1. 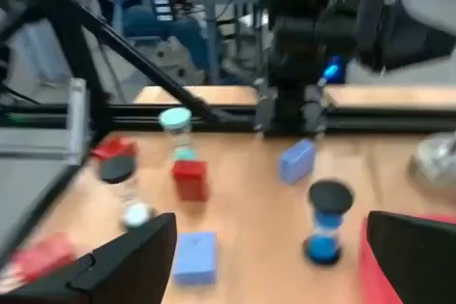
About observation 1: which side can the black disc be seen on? Right
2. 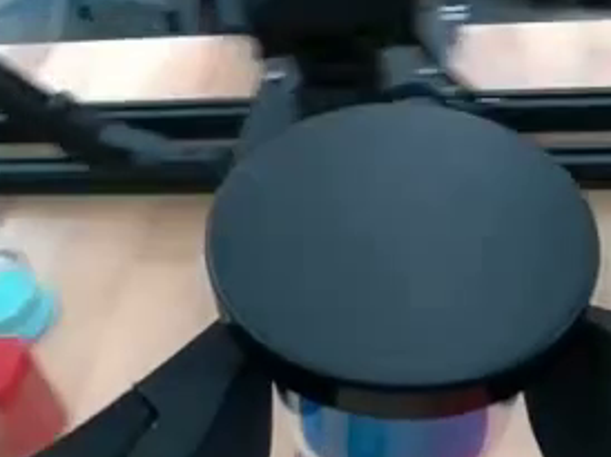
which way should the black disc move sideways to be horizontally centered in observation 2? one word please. Left
